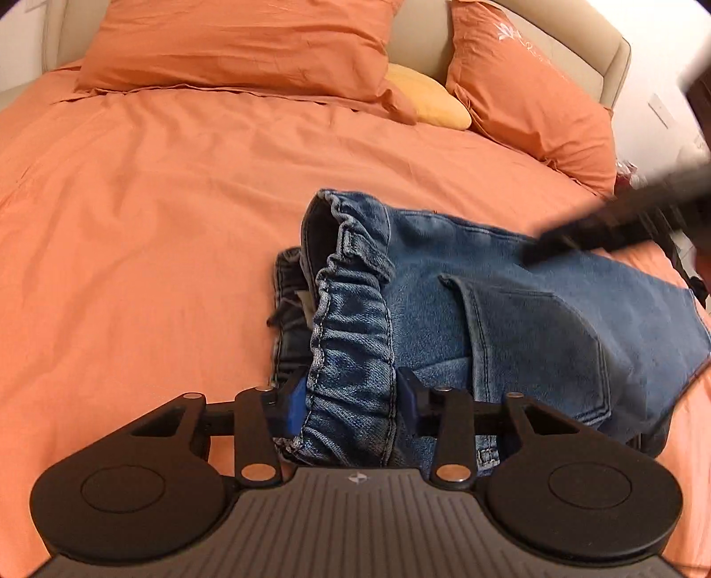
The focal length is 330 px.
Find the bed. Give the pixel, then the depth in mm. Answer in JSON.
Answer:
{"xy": [155, 213], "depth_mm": 232}

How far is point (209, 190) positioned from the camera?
10.65 inches

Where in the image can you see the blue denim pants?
(510, 311)

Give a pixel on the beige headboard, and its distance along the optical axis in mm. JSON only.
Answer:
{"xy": [420, 40], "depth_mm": 649}

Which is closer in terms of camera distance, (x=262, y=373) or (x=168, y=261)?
(x=262, y=373)

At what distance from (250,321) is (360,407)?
0.100m

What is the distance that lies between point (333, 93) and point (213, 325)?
51.0 centimetres

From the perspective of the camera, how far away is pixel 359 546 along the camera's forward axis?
43mm

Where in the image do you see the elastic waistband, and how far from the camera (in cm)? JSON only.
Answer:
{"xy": [350, 320], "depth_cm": 14.7}

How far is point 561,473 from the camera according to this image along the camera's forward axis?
0.053m

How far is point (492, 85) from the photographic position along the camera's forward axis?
2.038ft

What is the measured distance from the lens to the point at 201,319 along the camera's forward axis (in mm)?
187

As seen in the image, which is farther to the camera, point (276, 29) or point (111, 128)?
point (276, 29)

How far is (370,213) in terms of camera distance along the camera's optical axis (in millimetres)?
184

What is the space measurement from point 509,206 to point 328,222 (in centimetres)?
35.3

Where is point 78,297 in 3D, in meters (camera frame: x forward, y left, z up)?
(0.163, 0.186, 0.001)

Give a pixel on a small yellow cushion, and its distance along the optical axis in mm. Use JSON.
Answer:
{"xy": [426, 95], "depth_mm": 590}

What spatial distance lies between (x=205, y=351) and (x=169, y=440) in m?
0.117

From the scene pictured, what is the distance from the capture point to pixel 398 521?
0.159ft

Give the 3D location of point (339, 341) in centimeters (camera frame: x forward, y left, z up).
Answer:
(14.1, 0.8, -1.8)

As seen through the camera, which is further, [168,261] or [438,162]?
[438,162]

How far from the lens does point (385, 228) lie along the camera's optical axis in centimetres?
18.6
